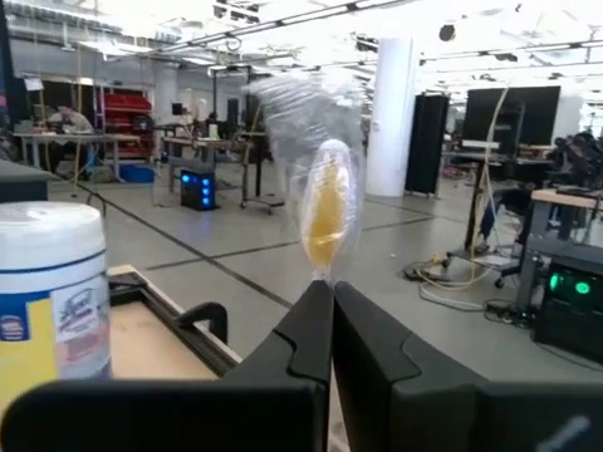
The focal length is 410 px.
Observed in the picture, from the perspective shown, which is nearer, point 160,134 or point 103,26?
point 103,26

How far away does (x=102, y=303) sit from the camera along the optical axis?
0.366 meters

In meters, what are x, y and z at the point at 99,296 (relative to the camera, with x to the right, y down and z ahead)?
(-0.180, 0.063, 0.360)

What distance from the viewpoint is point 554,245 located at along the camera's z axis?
261.1cm

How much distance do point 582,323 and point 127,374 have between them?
259.6 centimetres

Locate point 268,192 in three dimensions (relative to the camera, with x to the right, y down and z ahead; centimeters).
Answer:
(-46.7, -46.5, 571.4)

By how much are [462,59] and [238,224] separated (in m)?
3.834

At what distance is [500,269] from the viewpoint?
3278 millimetres

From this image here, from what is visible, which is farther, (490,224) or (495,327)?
(490,224)

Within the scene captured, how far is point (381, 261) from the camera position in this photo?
3.673 metres

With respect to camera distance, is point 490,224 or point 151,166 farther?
point 151,166

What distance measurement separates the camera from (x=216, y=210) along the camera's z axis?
5140mm

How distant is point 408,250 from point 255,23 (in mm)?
3750

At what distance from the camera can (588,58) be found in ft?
16.160

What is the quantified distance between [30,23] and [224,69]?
8.115 ft

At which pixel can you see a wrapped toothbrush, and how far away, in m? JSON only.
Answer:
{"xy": [323, 188], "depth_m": 0.109}

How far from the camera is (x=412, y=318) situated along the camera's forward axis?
2.645 meters

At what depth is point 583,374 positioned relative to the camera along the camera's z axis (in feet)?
7.018
